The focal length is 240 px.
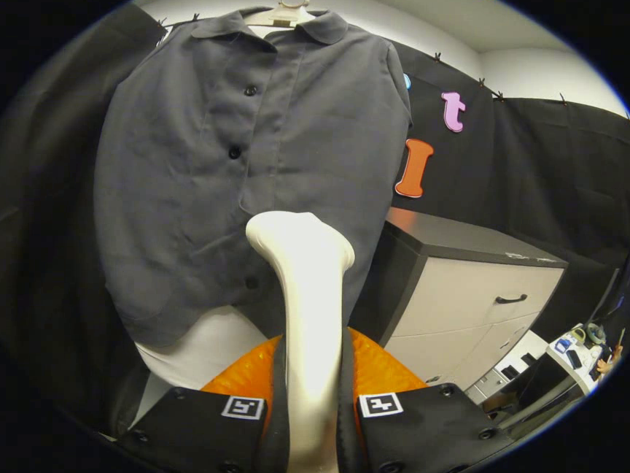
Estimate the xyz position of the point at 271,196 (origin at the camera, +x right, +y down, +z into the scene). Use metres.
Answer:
(-0.049, -0.052, 0.265)

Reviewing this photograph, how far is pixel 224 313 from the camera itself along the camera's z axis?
29.0 centimetres

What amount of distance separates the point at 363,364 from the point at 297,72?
0.35 metres

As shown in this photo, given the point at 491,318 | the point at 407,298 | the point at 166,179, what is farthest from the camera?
the point at 491,318

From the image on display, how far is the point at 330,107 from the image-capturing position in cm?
25.7

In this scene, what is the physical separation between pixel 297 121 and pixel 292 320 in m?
0.25

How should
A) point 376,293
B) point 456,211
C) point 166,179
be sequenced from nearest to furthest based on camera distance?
point 166,179, point 376,293, point 456,211

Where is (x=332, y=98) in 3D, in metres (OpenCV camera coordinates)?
(0.022, -0.200, 0.255)

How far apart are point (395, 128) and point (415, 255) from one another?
0.19 meters

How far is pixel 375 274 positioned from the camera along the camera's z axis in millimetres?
330

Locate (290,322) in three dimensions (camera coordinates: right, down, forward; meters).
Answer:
(-0.013, 0.054, 0.122)

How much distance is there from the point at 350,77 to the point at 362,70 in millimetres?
29

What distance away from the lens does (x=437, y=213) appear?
46.15 inches

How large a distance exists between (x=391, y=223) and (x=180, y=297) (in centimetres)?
30.8

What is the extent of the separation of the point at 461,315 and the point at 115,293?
561 millimetres

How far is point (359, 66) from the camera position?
253 mm

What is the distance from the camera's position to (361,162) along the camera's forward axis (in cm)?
27.1

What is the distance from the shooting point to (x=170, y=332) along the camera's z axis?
0.936 feet

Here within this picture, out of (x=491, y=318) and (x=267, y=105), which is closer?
(x=267, y=105)

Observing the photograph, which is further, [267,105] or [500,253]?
[500,253]

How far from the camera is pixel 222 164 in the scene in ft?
0.83

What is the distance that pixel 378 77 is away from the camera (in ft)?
0.86

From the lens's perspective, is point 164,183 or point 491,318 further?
point 491,318
